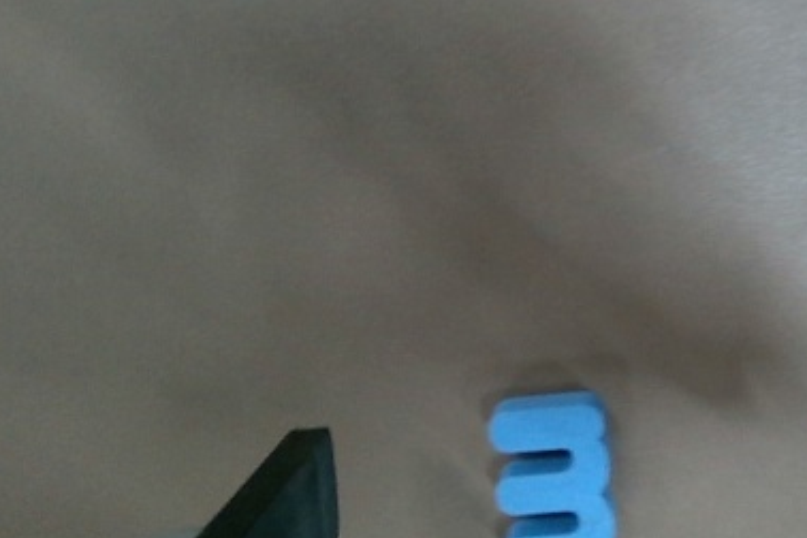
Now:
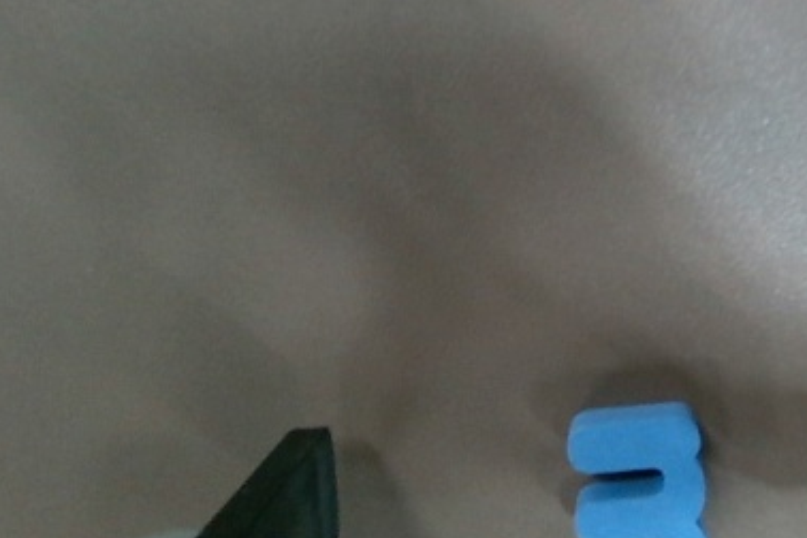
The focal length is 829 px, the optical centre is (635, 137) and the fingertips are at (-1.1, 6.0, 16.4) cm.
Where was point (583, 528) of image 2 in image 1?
[504, 499]
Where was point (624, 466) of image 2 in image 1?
[538, 447]
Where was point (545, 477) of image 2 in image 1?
[474, 451]
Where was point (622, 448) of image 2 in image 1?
[536, 432]
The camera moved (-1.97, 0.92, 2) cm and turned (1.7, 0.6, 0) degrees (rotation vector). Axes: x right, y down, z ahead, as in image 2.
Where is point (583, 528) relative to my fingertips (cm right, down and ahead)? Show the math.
Same point in image 1: (504, 499)
Lens distortion: small
Corrected for the turn = (504, 499) rotated by (-1.7, -0.6, 0) degrees = (493, 529)
Parallax in x = 493 - 583 = -90 px
Pixels from centre = 493 - 635 = -142 px
Depth = (focal length × move right - pixels from centre × move ahead) / parallax = (829 × (-1.97) - (-142) × 2) / (-90) = (-1633.13 - (-284)) / (-90) = -1349.13 / (-90) = 15.0 cm
Right of the camera = (x - centre x) × depth / focal length = (583 - 635) × 15.0 / 829 = -0.9 cm
Down from the camera = (y - centre y) × depth / focal length = (528 - 137) × 15.0 / 829 = 7.1 cm
Offset = (right, down, depth) - fingertips = (-0.9, 7.1, 15.0) - (-1.1, 6.0, 16.4) = (0.2, 1.1, -1.4) cm
Would the fingertips close on that exact spot? yes
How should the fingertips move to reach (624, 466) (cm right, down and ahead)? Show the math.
Same point in image 1: (538, 447)
Lens distortion: small
Corrected for the turn = (538, 447) rotated by (-1.7, -0.6, 0) degrees = (528, 476)
Parallax in x = 528 - 624 = -96 px
Pixels from centre = 528 - 635 = -107 px
Depth = (focal length × move right - pixels from centre × move ahead) / parallax = (829 × (-1.97) - (-107) × 2) / (-96) = (-1633.13 - (-214)) / (-96) = -1419.13 / (-96) = 14.8 cm
Right of the camera = (x - centre x) × depth / focal length = (624 - 635) × 14.8 / 829 = -0.2 cm
Down from the camera = (y - centre y) × depth / focal length = (466 - 137) × 14.8 / 829 = 5.9 cm
Offset = (right, down, depth) - fingertips = (-0.2, 5.9, 14.8) - (-1.1, 6.0, 16.4) = (0.9, -0.1, -1.6) cm
Would the fingertips close on that exact spot? yes
